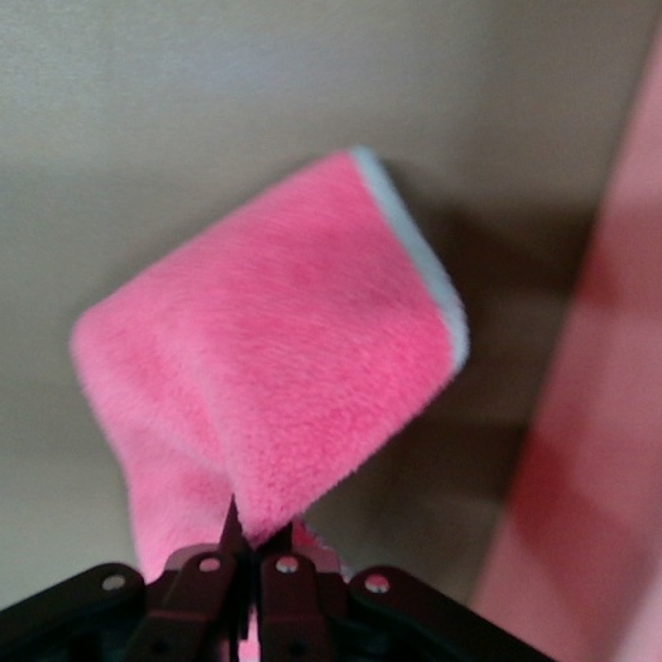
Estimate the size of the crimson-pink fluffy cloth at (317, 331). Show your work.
Physical size ≈ 13.1 cm
Endpoints: (119, 459), (434, 257)
Size in the image = √((434 - 119)² + (459 - 257)²) = 374 px
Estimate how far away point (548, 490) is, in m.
0.184
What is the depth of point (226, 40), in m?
0.175
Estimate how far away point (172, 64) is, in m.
0.179
